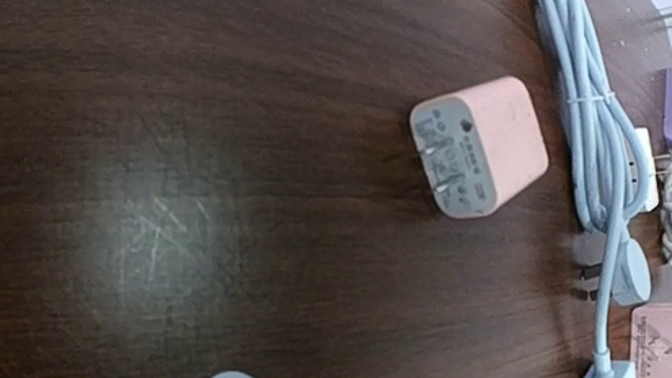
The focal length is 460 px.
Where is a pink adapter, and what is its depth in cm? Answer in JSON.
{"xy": [478, 141], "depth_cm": 13.7}
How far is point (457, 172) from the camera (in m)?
0.149
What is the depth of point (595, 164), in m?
0.228
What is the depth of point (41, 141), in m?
0.082
